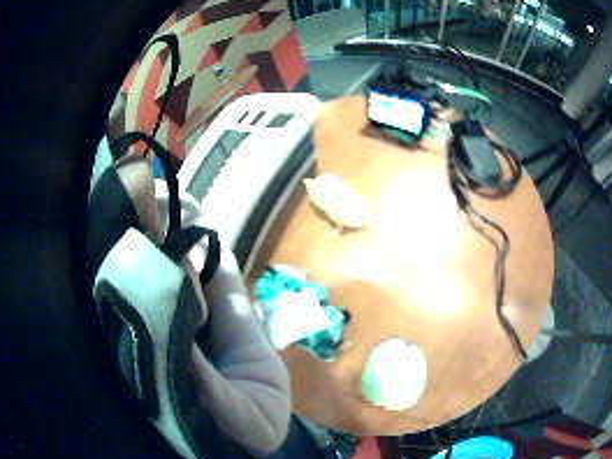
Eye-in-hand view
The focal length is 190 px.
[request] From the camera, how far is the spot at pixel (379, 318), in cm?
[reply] The camera is 24.5 centimetres from the spot at pixel (379, 318).
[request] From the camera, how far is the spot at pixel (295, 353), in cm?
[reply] The camera is 29.7 centimetres from the spot at pixel (295, 353).
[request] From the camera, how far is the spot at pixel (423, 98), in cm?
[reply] The camera is 22.0 centimetres from the spot at pixel (423, 98).
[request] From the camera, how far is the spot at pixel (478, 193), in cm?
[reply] The camera is 23.3 centimetres from the spot at pixel (478, 193).
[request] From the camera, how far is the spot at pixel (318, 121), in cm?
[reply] The camera is 47.8 centimetres from the spot at pixel (318, 121).
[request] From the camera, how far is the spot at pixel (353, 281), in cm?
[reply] The camera is 28.5 centimetres from the spot at pixel (353, 281).
